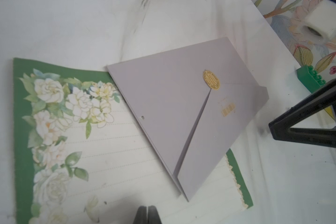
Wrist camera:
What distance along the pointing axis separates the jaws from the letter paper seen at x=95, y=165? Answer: about 0.014 m
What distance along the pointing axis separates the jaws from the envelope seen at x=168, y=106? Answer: about 0.070 m
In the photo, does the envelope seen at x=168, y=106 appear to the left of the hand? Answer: no
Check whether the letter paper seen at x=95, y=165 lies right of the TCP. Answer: no
